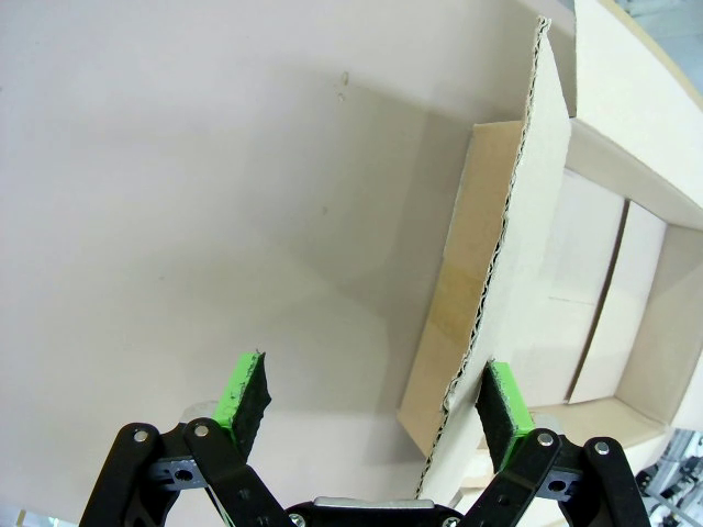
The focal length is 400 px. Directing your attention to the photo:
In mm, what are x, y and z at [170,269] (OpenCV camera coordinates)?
(-121, 0, 246)

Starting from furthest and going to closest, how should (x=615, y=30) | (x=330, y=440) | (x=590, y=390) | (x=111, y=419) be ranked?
(x=590, y=390) > (x=330, y=440) > (x=111, y=419) > (x=615, y=30)

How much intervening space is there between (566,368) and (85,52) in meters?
0.52

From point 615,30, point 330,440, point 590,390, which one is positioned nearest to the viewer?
point 615,30

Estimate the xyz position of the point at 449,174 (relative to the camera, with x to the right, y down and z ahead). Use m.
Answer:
(0.074, -0.073, 0.292)

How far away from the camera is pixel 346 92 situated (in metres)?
0.25

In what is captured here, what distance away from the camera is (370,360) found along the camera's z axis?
30.8 centimetres

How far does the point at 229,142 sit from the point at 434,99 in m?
0.15

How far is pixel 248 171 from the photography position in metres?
0.25

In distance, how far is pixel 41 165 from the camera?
20.1 centimetres

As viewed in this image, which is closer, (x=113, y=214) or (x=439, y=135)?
(x=113, y=214)

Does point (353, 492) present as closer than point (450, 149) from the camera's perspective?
No

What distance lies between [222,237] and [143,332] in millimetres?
88

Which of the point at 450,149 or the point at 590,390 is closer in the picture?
the point at 450,149

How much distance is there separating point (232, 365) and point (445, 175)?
212mm

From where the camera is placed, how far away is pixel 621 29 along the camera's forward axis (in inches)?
7.70

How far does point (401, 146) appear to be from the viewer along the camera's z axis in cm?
27.5

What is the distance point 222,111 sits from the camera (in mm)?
233

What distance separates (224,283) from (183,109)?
0.391 ft

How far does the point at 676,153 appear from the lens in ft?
0.77

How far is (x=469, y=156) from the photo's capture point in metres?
0.29

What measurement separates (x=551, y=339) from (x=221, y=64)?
1.247ft

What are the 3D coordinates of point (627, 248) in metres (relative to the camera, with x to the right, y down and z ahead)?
(0.309, -0.023, 0.373)
